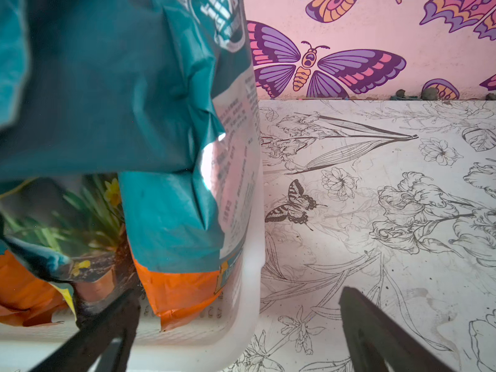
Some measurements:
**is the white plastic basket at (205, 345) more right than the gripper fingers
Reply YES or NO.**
NO

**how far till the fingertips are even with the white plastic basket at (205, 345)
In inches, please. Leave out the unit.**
0.5

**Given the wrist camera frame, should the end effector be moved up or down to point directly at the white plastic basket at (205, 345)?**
down

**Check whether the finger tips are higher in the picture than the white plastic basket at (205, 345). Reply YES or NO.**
YES

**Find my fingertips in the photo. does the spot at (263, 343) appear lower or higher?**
lower

